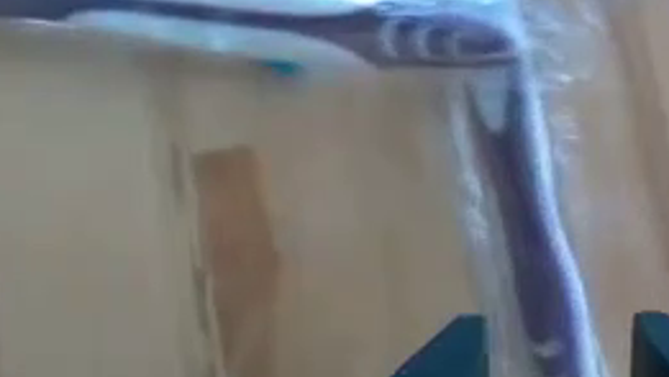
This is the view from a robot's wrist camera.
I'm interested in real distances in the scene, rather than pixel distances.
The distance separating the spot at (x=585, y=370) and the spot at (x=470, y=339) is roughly 49 millimetres.
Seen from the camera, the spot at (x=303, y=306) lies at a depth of 150 millimetres.
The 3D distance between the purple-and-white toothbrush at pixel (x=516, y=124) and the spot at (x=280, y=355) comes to 58 millimetres.
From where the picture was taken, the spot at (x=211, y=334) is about 154 millimetres away.
